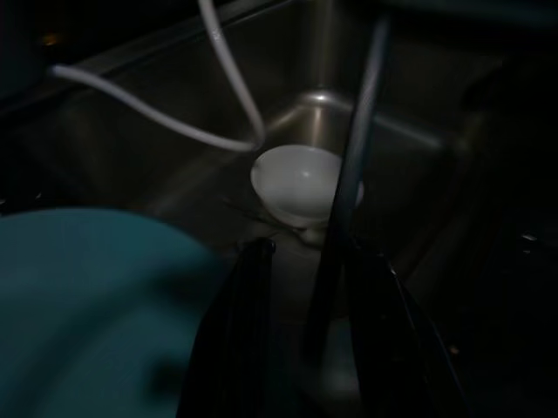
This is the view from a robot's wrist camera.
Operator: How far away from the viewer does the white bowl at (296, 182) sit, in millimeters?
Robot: 532 millimeters
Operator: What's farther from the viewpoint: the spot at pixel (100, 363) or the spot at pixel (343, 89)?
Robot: the spot at pixel (343, 89)
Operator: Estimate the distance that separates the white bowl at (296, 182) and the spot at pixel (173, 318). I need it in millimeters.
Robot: 396 millimeters
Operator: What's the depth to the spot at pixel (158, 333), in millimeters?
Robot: 148 millimeters
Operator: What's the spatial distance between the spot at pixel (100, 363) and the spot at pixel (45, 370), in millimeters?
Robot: 21 millimeters
